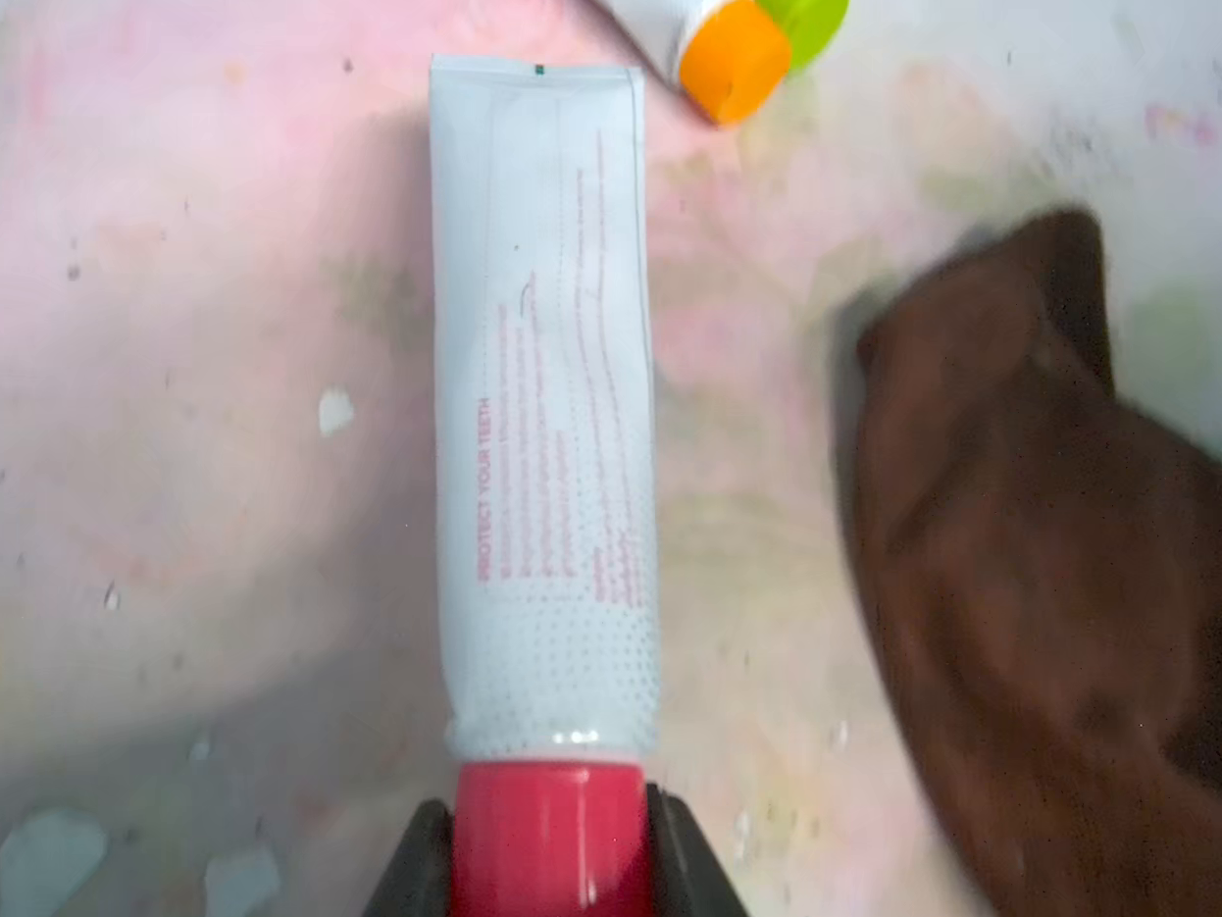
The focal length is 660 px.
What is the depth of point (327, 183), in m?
0.18
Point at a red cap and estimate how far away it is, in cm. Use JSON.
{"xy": [552, 887], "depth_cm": 7.0}
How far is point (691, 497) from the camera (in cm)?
15.9
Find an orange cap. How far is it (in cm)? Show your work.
Pixel: (736, 61)
Opposite edges: (700, 27), (768, 95)
Size in pixels = sqrt((768 - 700)^2 + (95 - 27)^2) = 96 px
Actual size ≈ 2.7 cm
Distance = focal length * actual size / size in pixels = 660 * 2.7 / 96 = 18.6 cm
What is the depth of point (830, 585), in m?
0.16
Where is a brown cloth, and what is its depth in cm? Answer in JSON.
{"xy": [1114, 719], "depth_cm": 14.8}
